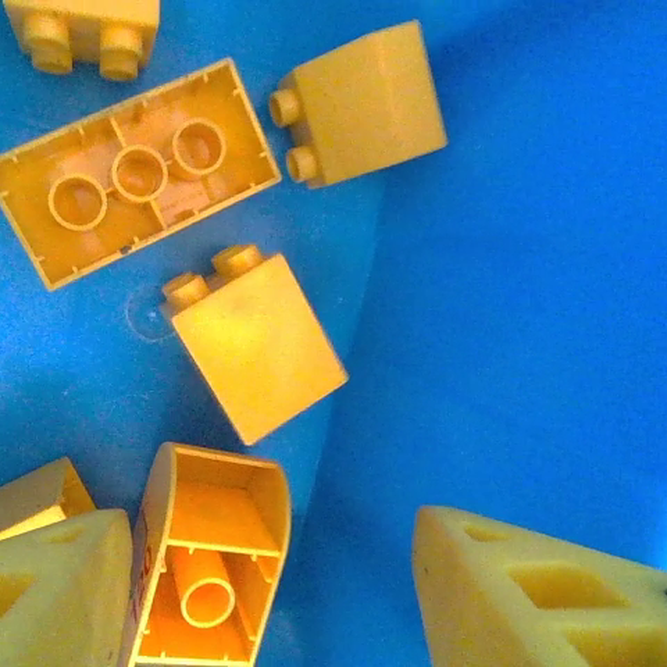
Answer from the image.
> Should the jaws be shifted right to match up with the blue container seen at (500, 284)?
yes
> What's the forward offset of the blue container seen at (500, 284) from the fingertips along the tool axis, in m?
I'd say 0.05 meters.
